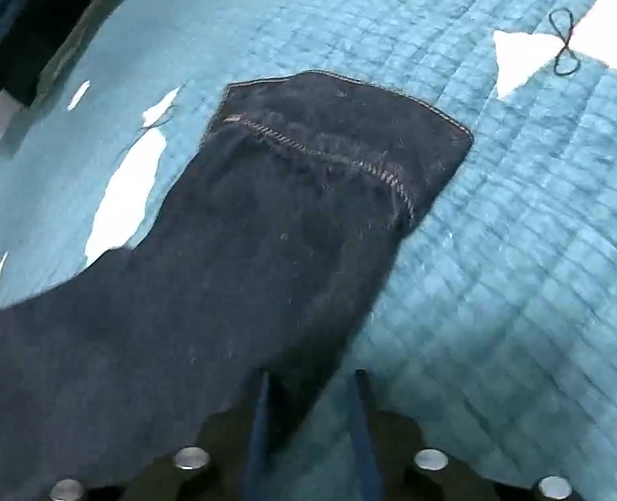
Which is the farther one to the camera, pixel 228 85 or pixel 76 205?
pixel 76 205

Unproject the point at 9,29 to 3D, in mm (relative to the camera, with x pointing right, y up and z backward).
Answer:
(-392, 305, -382)

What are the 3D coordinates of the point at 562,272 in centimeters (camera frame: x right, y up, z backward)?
(7.1, -0.5, -10.1)

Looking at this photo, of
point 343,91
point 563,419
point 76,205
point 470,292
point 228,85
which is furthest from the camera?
point 76,205

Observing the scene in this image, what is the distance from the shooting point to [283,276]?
0.14 meters

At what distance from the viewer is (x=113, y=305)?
0.18m

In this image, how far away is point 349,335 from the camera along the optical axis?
0.12m

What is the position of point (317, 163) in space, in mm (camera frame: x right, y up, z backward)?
(3, 33, -155)

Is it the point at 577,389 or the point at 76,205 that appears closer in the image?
the point at 577,389

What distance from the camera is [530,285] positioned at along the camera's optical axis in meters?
0.10

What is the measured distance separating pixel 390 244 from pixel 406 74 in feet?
0.26

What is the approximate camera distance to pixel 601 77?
0.368 ft

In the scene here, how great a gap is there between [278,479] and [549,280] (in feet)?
0.34

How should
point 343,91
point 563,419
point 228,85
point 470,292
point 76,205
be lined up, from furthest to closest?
1. point 76,205
2. point 228,85
3. point 343,91
4. point 470,292
5. point 563,419

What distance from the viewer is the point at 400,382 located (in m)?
0.11

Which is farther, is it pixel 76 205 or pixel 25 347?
pixel 76 205

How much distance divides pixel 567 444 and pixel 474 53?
0.14 metres

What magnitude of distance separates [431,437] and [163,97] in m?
0.27

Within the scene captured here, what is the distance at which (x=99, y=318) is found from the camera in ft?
0.61

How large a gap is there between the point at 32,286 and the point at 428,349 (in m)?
0.32

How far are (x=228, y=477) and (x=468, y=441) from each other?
65mm

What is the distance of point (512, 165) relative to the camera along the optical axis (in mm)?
121

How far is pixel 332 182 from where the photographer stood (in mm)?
148
